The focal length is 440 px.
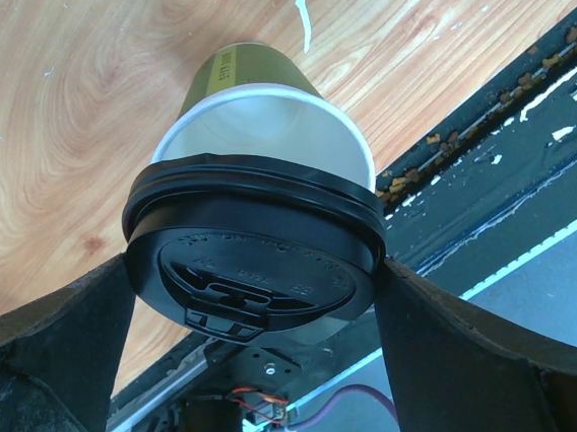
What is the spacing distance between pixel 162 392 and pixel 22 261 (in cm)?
20.2

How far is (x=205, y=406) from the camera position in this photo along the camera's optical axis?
408 mm

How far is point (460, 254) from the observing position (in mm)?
357

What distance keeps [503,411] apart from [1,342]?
0.08m

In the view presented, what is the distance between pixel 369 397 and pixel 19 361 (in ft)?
1.48

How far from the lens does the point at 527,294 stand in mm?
400

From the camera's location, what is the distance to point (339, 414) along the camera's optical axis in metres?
0.49

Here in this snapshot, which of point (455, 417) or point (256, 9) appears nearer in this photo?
point (455, 417)

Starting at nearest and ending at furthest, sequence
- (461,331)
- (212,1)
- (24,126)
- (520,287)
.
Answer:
(461,331), (212,1), (24,126), (520,287)

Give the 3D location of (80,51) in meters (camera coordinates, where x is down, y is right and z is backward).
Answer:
(-0.090, -0.113, -0.229)

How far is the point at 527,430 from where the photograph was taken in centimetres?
6.7

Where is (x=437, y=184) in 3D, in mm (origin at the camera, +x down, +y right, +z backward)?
(-23, 104, -318)

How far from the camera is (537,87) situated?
0.947ft

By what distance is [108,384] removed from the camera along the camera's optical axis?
0.375ft

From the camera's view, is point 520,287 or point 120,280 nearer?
point 120,280

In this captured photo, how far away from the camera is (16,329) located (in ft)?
0.26

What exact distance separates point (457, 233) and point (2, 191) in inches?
12.80

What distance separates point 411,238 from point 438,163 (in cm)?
6.3

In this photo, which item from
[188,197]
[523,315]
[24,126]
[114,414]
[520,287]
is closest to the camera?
[188,197]

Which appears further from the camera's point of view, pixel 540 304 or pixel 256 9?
pixel 540 304

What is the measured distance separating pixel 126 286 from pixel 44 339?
0.05 metres

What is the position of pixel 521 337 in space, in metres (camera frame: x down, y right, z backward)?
(0.023, 0.043, -0.085)

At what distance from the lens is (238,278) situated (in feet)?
0.42
